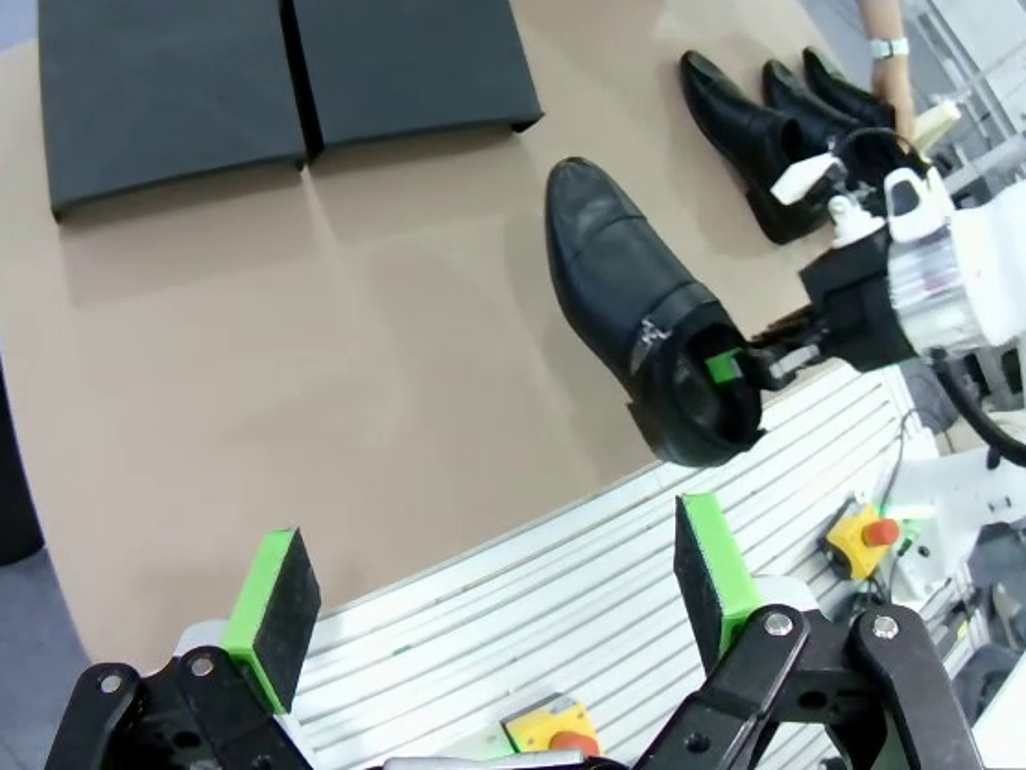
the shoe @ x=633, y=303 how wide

Approx. 96 millimeters.

